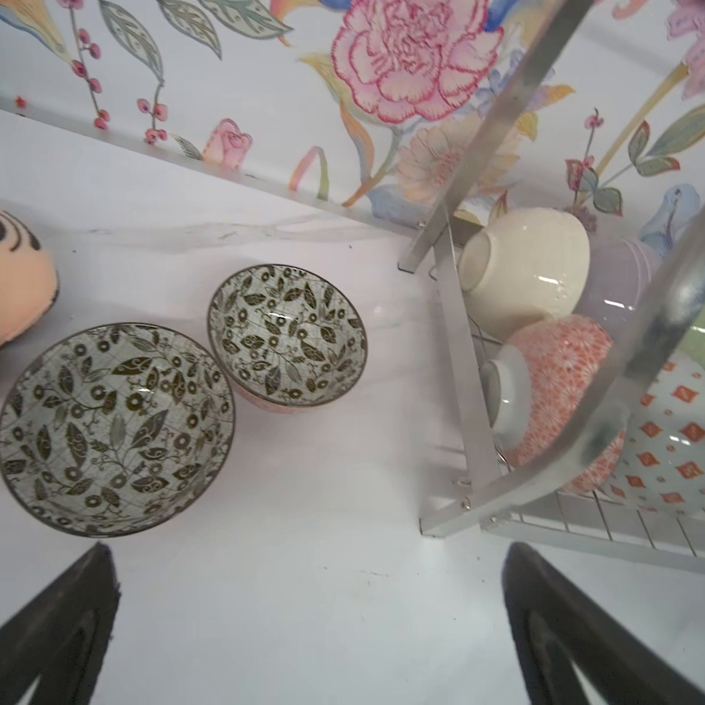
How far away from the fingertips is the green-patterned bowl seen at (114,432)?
The gap is 21 centimeters.
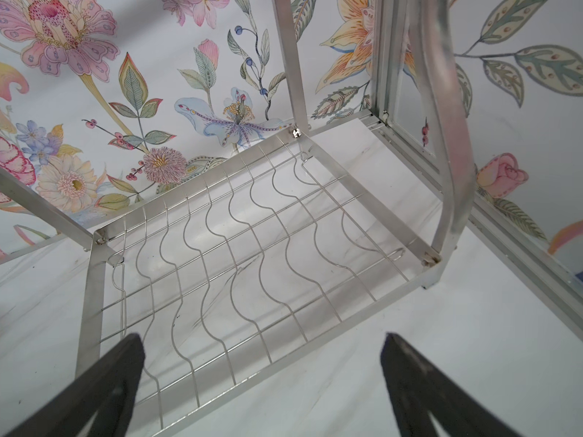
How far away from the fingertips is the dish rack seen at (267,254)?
The gap is 25 centimeters.
